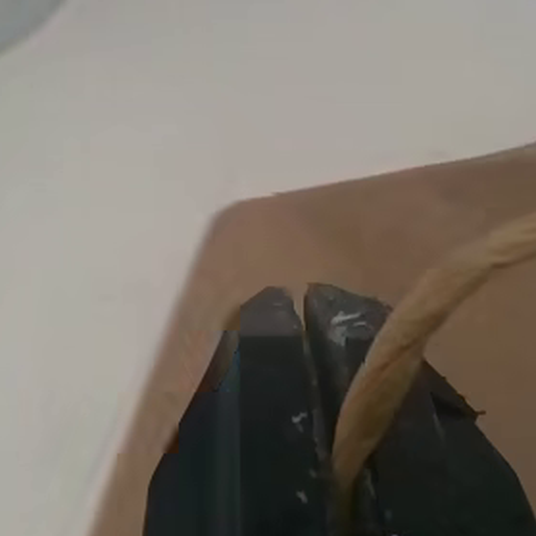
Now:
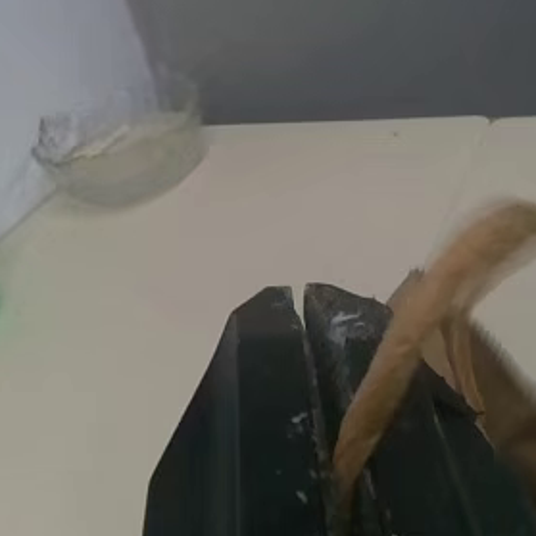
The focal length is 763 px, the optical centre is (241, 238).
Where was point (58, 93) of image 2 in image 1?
out of view
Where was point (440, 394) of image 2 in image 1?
on the gripper
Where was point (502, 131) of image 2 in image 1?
out of view
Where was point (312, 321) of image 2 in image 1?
on the gripper
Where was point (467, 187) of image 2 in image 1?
out of view
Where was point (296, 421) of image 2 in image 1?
on the gripper
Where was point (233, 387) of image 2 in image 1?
on the gripper
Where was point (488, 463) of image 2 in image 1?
on the gripper
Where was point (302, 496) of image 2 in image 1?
on the gripper
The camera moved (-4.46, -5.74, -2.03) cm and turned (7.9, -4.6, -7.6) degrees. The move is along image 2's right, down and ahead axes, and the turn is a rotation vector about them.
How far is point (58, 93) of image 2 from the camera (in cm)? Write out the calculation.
In image 1: out of view, so can't triangulate
Depth by eye: about 77.8 cm
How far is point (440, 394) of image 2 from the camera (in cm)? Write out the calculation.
In image 1: it moves with the camera, so can't triangulate
Depth by eye: about 6.9 cm
